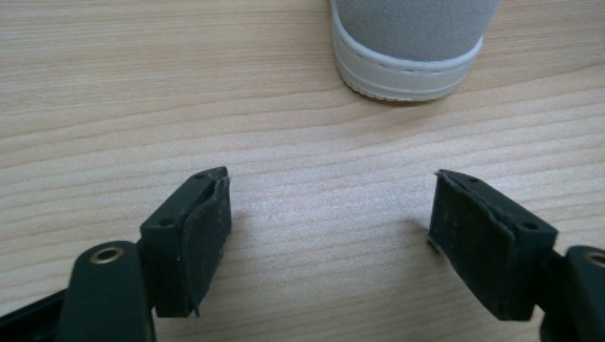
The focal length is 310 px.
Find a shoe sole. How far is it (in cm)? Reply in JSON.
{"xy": [390, 79], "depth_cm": 12.1}
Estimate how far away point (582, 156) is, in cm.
12.2
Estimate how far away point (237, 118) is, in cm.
13.1
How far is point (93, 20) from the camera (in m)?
0.16
